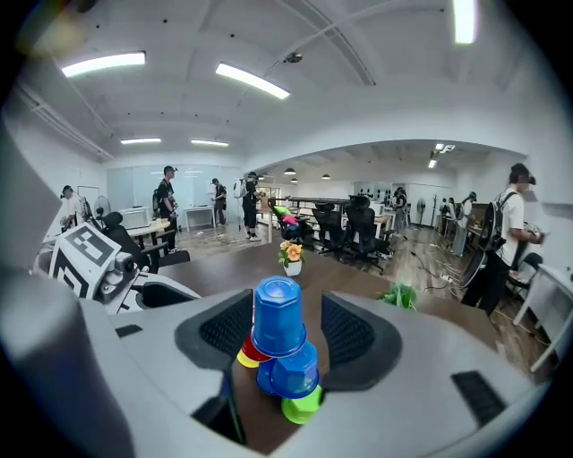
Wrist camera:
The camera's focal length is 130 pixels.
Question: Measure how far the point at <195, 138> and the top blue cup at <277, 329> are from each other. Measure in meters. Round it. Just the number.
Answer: 5.55

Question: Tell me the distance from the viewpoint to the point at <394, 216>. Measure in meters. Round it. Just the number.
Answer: 3.14

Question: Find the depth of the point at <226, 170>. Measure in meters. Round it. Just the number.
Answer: 4.84

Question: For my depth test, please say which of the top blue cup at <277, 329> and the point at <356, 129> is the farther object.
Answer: point at <356, 129>

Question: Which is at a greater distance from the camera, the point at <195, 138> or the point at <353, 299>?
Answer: point at <195, 138>

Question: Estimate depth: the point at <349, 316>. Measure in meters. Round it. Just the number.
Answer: 0.06

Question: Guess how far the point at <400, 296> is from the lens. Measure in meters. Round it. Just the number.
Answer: 0.28

